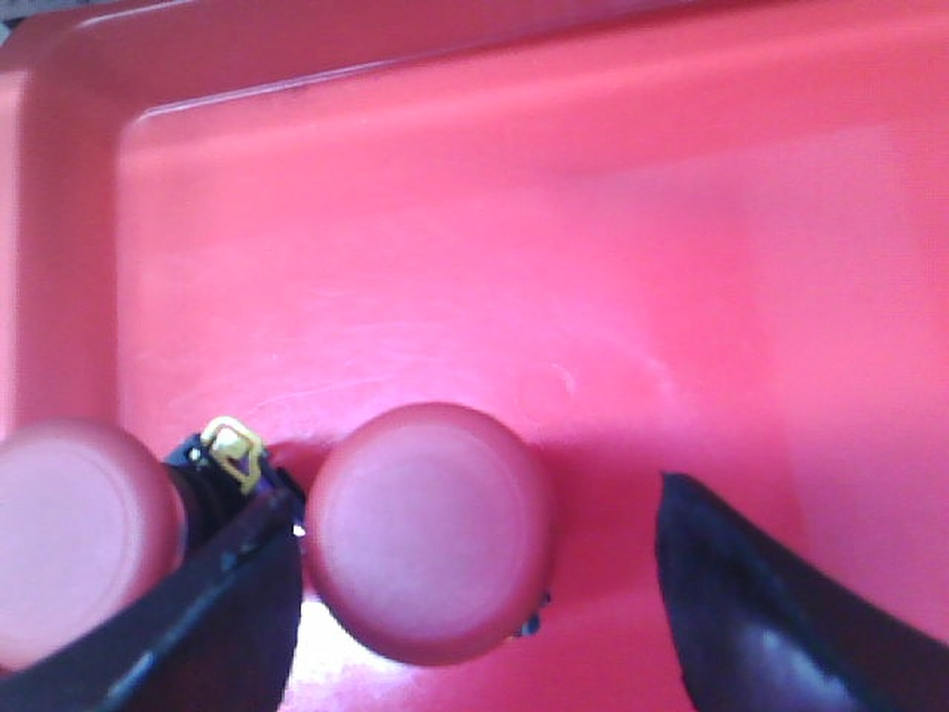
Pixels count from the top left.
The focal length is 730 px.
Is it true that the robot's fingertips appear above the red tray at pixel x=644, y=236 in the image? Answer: no
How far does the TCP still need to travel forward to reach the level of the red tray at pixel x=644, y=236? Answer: ~10.2 centimetres
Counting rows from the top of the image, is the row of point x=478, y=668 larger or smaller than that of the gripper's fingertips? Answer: larger
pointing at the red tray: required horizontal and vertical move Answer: right 4.4 centimetres, then up 2.6 centimetres
